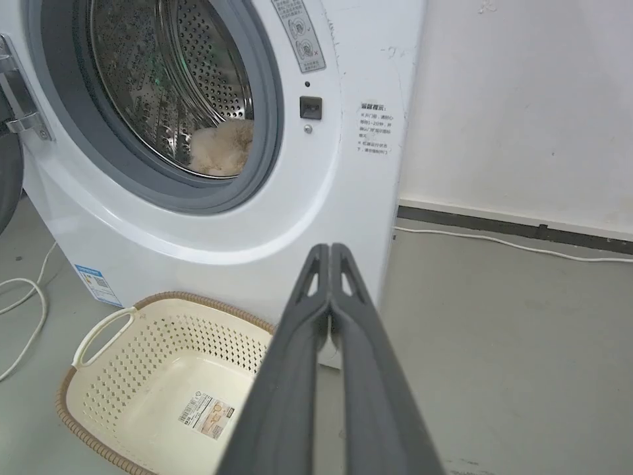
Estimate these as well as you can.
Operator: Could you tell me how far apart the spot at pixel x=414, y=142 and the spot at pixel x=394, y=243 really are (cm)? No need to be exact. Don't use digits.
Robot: Twenty-seven centimetres.
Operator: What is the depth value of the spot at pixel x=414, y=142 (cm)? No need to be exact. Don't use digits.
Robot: Eighty-two centimetres.
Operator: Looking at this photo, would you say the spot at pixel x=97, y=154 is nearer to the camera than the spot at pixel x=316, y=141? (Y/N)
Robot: N.
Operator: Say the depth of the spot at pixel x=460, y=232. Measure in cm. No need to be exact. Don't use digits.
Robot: Ninety centimetres.
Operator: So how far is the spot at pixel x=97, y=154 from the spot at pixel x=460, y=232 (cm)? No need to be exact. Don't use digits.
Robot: Eighty-five centimetres.
